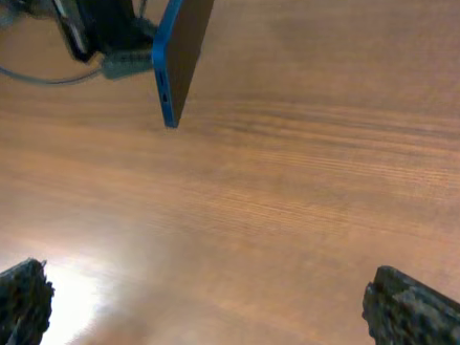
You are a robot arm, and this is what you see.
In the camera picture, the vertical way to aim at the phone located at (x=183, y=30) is up.
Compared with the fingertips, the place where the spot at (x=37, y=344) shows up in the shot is lower.
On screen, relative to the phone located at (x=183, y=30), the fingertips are lower.
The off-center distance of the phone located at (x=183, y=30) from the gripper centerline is 19mm left.
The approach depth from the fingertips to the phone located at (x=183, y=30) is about 168mm.
